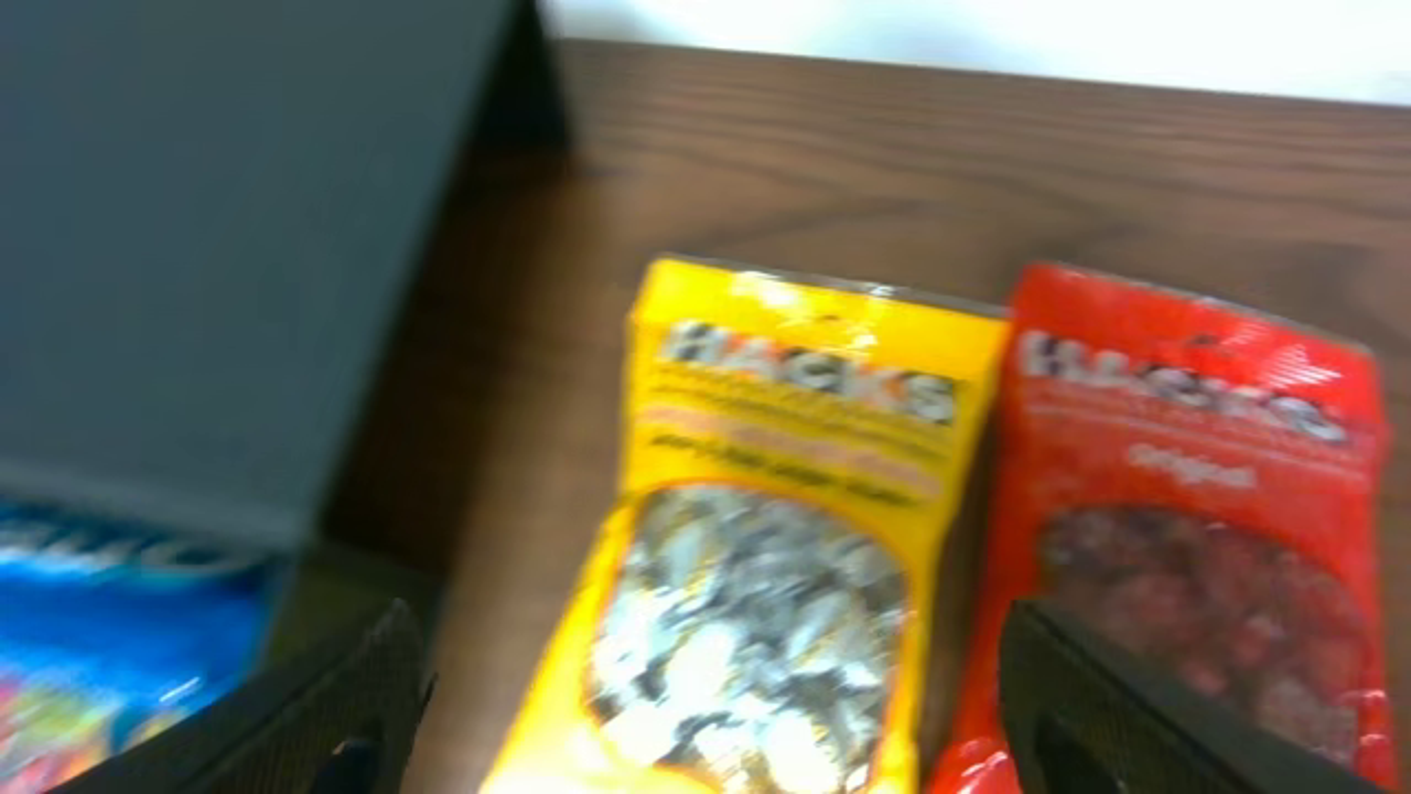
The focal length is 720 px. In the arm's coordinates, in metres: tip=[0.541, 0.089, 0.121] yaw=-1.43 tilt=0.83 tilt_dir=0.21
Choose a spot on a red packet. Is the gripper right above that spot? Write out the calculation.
Red packet: pixel (1193, 422)
Spot straight below the gripper: (726, 674)
Offset right in the image: about 0.134 m
Offset up in the image: about 0.067 m
Image right, in the arm's axes = (cos(yaw), sin(yaw)) = (cos(-1.43), sin(-1.43)) = (0.140, -0.990)
Image up, in the arm's axes = (-sin(yaw), cos(yaw)) = (0.990, 0.140)
Move = offset right * image right + offset up * image up = 0.134 * (0.140, -0.990) + 0.067 * (0.990, 0.140) = (0.085, -0.123) m
Target = tip + move = (0.541, 0.089) + (0.085, -0.123) = (0.626, -0.034) m
Distance to move = sqrt(0.085^2 + (-0.123)^2) = 0.150 m
Lined up (within 0.02 m)? 0.150 >= 0.02, so no
